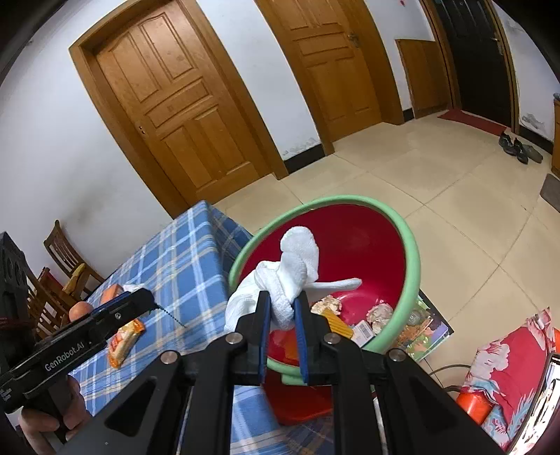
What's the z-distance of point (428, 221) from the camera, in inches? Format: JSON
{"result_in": 32.5}
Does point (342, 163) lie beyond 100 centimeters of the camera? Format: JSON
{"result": true}
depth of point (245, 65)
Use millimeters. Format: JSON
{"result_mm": 1067}
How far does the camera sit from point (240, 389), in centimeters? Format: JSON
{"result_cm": 15.3}
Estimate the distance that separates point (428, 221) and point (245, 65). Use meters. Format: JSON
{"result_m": 1.450}
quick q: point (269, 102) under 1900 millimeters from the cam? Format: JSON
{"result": true}
